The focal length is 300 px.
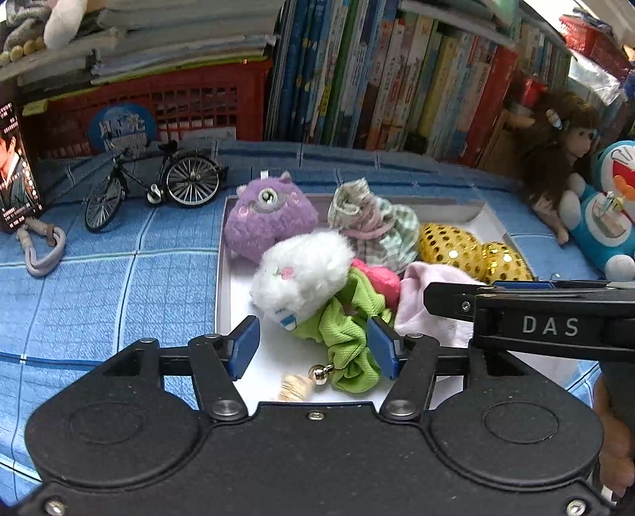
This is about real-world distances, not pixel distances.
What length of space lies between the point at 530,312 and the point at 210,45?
330mm

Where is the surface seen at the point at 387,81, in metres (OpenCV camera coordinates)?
(0.100, -0.237, 0.359)

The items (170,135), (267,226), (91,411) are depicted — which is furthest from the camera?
(170,135)

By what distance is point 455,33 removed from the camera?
0.308m

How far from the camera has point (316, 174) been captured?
1.187ft

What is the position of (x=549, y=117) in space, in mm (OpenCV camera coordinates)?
(372, -212, 326)

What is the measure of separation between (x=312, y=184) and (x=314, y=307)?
0.666 feet

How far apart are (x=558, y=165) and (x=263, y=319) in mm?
491

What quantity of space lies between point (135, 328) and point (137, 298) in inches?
1.07

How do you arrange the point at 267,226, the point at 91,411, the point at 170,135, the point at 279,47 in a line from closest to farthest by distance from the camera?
the point at 91,411
the point at 267,226
the point at 279,47
the point at 170,135

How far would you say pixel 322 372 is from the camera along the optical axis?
188 mm

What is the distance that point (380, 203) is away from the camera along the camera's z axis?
253 millimetres

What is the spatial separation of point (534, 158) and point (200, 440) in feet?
1.719

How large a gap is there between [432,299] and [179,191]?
273mm

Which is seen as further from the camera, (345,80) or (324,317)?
(345,80)

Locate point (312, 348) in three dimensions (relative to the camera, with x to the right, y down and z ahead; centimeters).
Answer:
(-0.2, 7.2, 20.9)

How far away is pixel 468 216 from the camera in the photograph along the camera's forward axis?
330 mm

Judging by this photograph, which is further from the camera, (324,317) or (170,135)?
(170,135)

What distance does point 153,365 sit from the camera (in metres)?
0.077

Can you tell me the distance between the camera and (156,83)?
10.18 inches

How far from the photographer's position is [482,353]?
84 millimetres

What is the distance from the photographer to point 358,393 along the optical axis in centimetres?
19.1

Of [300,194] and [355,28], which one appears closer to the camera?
[300,194]
